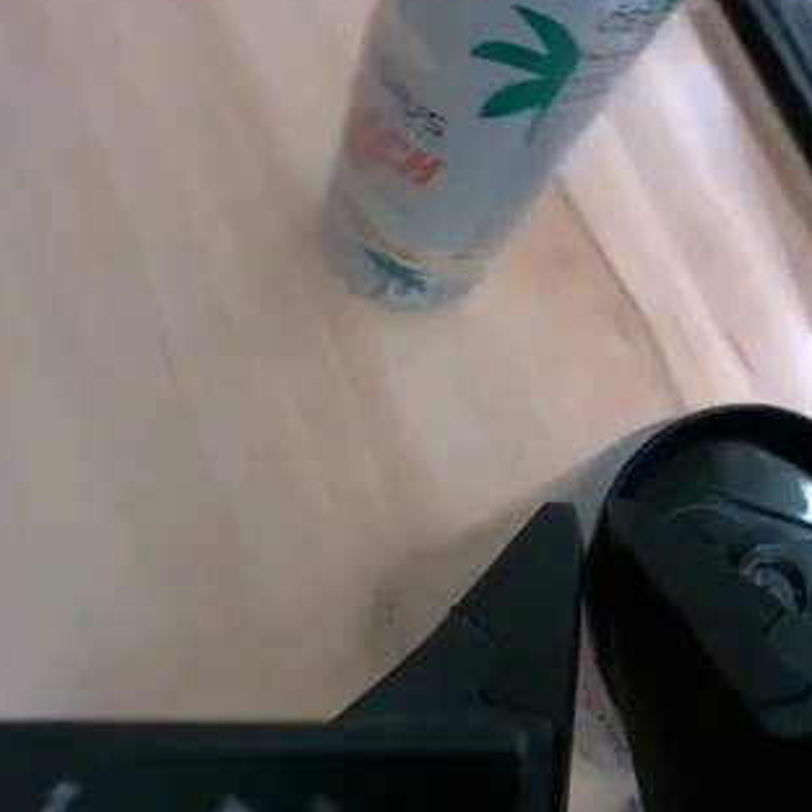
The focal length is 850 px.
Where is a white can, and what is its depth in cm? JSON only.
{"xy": [516, 22], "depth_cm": 14.7}
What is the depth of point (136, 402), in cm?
23.7
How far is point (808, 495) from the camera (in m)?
0.125
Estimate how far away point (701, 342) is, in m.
0.363
